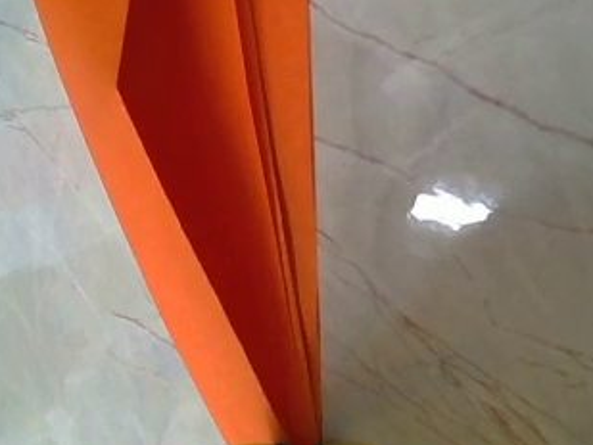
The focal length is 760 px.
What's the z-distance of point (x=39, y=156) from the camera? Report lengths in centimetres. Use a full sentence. Point (x=39, y=156) lies at roughly 11.8 cm from the camera.
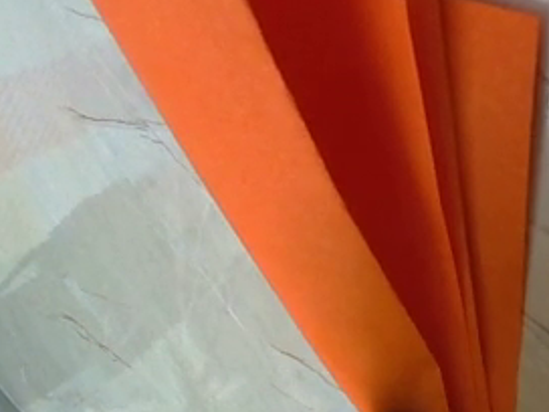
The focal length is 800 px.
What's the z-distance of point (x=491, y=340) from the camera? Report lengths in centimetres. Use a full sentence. Point (x=491, y=340) lies at roughly 7.2 cm from the camera.
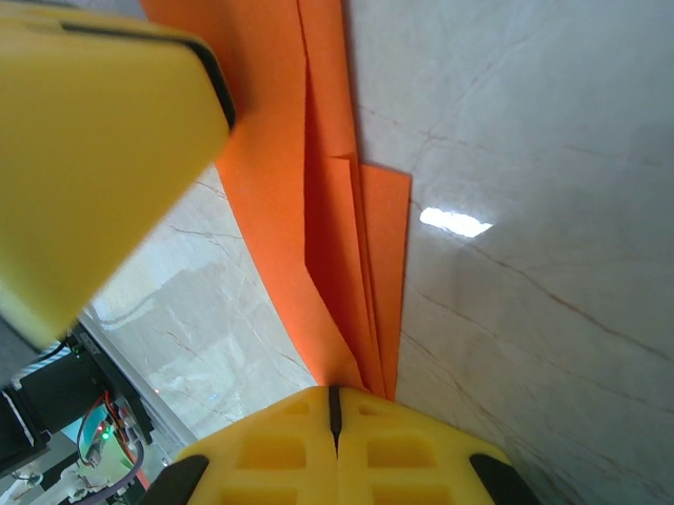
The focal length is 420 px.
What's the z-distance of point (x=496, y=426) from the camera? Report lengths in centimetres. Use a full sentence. Point (x=496, y=426) lies at roughly 6.4 cm from the camera.
